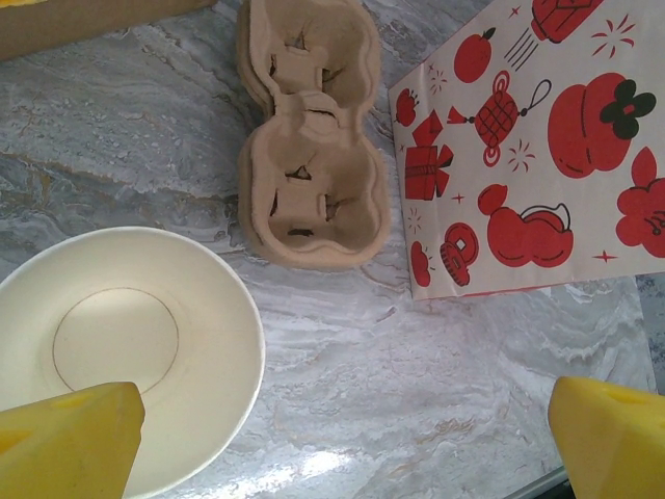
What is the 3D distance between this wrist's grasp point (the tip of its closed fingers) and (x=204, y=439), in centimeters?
8.4

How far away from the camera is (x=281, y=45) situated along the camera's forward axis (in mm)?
327

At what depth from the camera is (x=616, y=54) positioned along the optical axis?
216 millimetres

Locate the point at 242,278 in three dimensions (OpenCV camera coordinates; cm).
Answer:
(-7.1, 2.1, 30.4)

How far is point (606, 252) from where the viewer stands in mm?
230

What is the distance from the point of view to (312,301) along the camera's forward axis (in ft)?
1.08

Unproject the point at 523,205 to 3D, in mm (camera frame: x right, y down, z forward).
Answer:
(123, -30, 270)

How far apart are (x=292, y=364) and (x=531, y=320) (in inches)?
11.72

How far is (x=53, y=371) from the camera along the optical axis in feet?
0.66

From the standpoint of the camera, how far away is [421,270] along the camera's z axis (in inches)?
14.43

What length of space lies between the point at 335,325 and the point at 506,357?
0.21 meters

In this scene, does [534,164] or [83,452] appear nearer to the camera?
[83,452]

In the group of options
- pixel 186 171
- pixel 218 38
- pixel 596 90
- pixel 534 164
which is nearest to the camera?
pixel 596 90

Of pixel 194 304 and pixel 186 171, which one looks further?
pixel 186 171

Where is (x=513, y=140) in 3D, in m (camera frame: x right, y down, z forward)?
(0.119, -0.074, 0.273)

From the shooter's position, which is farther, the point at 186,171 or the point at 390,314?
the point at 390,314

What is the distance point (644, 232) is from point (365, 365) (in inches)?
8.64

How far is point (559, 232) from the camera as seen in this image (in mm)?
250

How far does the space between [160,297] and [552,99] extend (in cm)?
26.1

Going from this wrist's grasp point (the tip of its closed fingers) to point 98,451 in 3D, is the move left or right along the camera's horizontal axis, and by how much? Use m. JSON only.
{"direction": "left", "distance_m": 0.048}

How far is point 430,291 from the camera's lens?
0.36m

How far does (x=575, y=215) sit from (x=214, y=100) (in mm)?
265

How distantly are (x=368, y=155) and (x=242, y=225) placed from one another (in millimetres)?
109

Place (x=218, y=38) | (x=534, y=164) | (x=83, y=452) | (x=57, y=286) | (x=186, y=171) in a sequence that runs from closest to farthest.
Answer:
(x=83, y=452) < (x=57, y=286) < (x=534, y=164) < (x=186, y=171) < (x=218, y=38)

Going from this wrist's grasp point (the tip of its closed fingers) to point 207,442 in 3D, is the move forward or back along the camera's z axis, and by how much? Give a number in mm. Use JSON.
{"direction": "forward", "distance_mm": 55}

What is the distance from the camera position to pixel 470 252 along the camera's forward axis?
314 mm

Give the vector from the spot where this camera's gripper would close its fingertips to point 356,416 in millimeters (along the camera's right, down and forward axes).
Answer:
(15, 101, 240)
